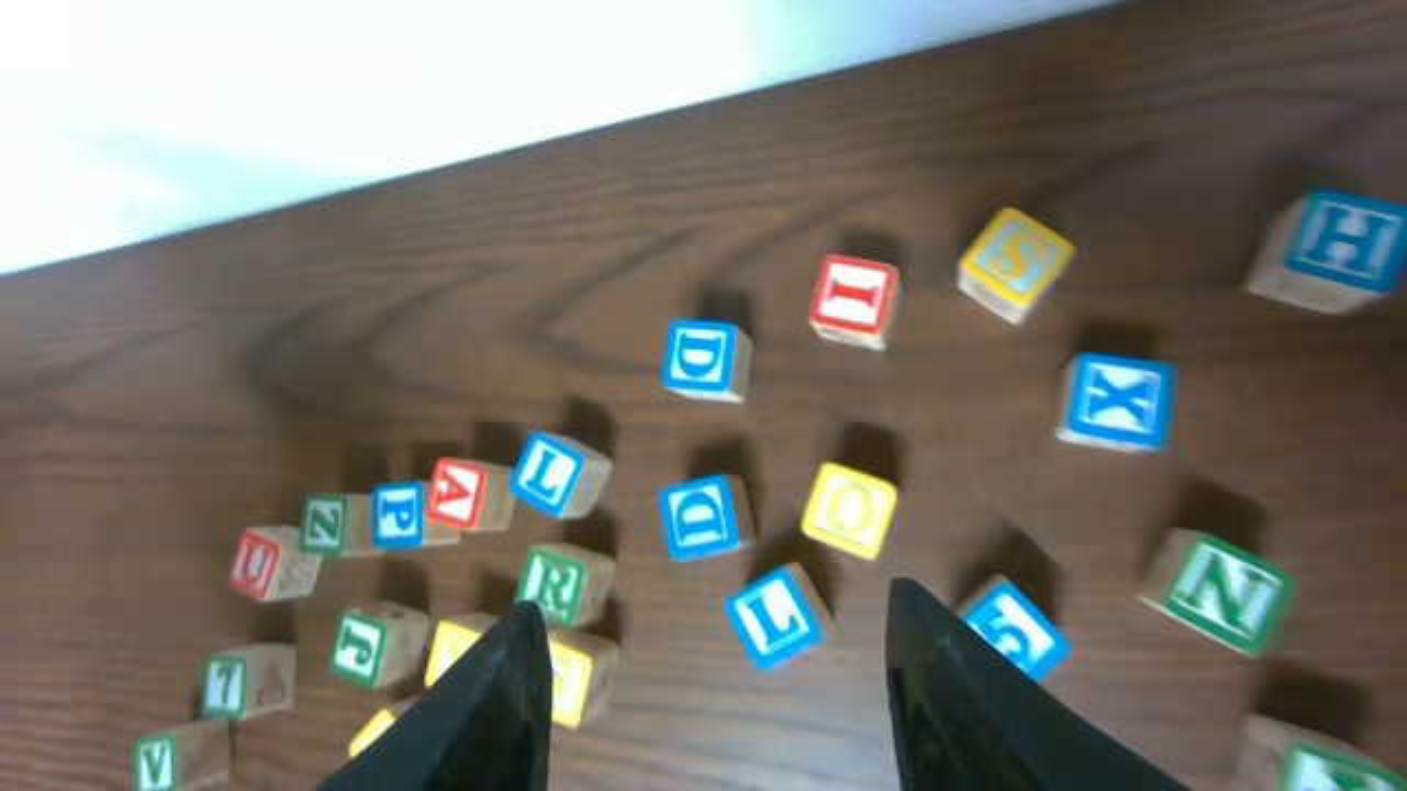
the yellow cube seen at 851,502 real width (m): 0.031
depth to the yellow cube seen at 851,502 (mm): 276
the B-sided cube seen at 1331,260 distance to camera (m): 0.238
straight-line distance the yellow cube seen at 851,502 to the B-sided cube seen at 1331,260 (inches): 7.1
